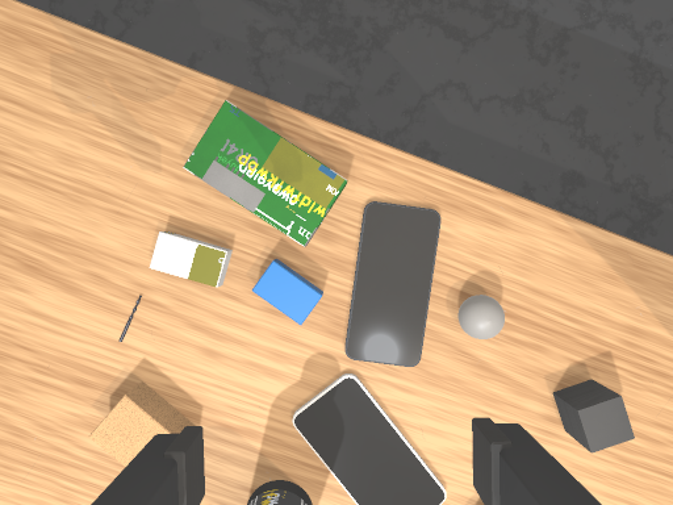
Prompt: What's the distance from my viewpoint to the phone at (392, 284)? In mm, please. No need to be exact. Return JSON.
Response: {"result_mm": 373}

Prompt: Depth reading at the box at (266, 174)? In mm, please. No need to be exact. Return JSON.
Response: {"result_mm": 342}

Prompt: Give the 3D distance separating the block at (288, 291) and the phone at (392, 284). In mm, please. No need to be exact. Return JSON.
Response: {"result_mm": 96}

Prompt: Guess how far the spot at (603, 226) is from the lens. In mm, please. No need to be exact. Return JSON.
Response: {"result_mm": 1106}

Prompt: Of the ball at (481, 317) and the spot at (342, 54), which sits deeper in the scene? Return JSON.
Response: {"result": "spot at (342, 54)"}

Prompt: Depth to the block at (288, 291), please. In mm, please. No need to be exact. Return JSON.
Response: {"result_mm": 354}

